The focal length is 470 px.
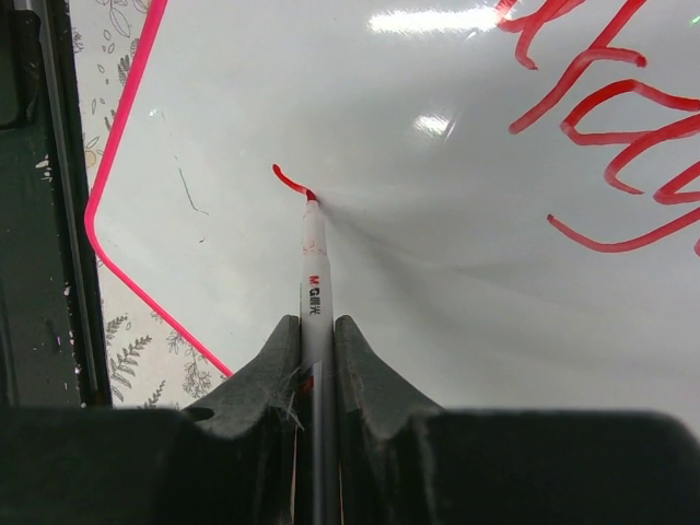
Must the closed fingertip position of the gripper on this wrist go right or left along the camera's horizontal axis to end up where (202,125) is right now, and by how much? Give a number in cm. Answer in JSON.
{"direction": "left", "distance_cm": 4.8}

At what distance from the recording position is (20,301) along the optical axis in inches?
11.01

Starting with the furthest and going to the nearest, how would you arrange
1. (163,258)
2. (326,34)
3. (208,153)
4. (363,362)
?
(163,258) → (208,153) → (326,34) → (363,362)

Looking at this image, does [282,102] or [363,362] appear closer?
[363,362]

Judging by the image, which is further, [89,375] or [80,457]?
[89,375]

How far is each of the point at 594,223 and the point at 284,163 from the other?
106 millimetres

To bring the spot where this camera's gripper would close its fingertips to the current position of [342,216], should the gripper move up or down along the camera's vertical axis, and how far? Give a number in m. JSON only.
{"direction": "up", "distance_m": 0.038}

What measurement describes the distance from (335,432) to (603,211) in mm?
102

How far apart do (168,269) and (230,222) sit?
0.179 ft

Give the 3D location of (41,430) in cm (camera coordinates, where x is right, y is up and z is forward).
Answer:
(-2.2, -1.2, 3.2)

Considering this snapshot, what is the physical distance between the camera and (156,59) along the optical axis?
0.569ft

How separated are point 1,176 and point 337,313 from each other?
235mm

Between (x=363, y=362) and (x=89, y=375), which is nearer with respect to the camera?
(x=363, y=362)

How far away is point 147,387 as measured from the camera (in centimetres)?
28.8

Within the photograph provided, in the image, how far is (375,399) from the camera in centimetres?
8.3

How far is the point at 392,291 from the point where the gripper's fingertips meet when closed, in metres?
0.048

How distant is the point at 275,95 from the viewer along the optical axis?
0.165 meters

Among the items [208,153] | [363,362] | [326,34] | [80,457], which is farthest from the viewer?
[208,153]

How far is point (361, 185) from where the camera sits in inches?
6.69

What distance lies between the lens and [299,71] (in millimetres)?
157

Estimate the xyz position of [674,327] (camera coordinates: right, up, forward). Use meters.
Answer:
(0.101, -0.020, 0.153)

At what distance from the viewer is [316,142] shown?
0.551ft

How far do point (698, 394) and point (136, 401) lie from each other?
0.282 m

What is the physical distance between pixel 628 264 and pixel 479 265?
4.4cm

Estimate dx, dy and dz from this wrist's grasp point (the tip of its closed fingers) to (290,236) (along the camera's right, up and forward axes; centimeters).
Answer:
(-1.5, 3.1, 4.6)

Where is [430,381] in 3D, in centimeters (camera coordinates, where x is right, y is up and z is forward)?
(3.4, -5.1, 20.5)

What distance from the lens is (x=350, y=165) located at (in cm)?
16.8
